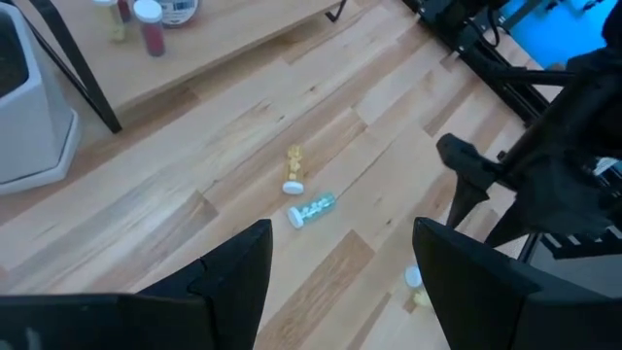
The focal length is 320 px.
Question: Please say whether the teal bottle located at (311, 209) lies to the right of the robot's hand. (Y/N)
Answer: N

Question: does the yellow bottle located at (293, 170) fall within 500 mm of gripper tips
(Y/N)
Answer: Y

Question: After going 550 mm forward, am I still short of the teal bottle located at (311, 209)? (Y/N)
Answer: N

